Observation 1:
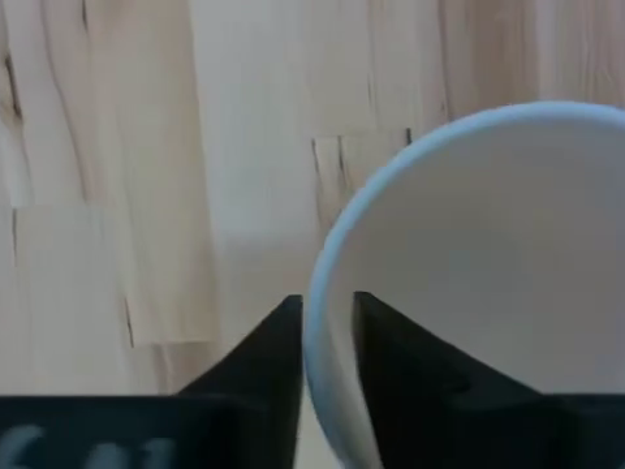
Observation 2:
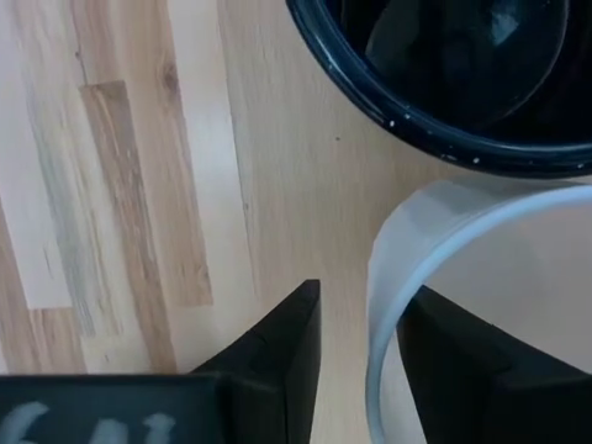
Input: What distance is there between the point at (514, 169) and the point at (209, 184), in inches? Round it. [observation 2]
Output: ~11 inches
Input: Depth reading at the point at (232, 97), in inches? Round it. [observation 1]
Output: ~7 inches
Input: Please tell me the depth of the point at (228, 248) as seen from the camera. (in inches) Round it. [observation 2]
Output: ~13 inches
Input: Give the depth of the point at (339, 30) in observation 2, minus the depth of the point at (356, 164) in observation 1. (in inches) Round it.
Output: -4 inches
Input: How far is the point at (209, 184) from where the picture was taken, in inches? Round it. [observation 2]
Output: ~13 inches
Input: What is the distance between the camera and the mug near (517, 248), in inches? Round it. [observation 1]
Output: ~6 inches
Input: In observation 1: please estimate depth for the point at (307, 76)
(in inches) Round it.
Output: ~7 inches
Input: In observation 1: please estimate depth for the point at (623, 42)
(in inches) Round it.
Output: ~6 inches
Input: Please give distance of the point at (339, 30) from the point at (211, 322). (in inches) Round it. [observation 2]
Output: ~12 inches
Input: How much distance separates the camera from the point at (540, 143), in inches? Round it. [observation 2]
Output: ~3 inches
